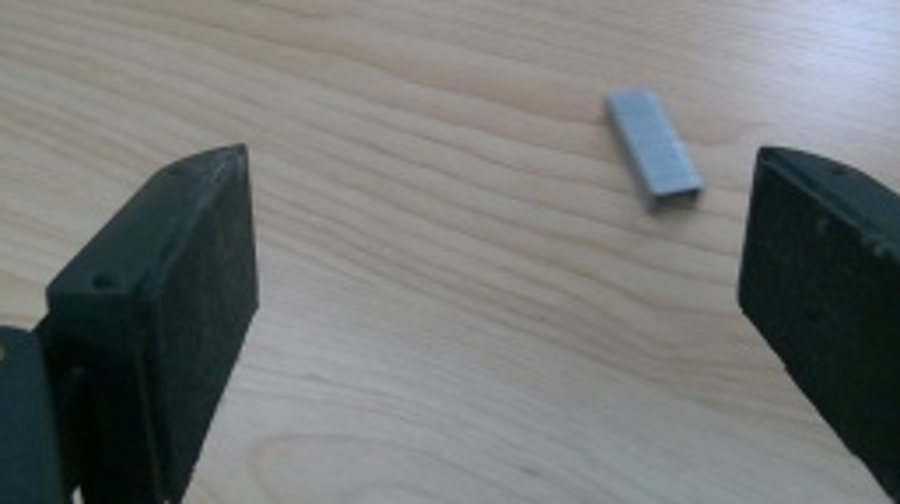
Depth estimate for the staple strip at [656, 145], please.
Options: 19 centimeters | 10 centimeters | 5 centimeters | 37 centimeters
=> 19 centimeters
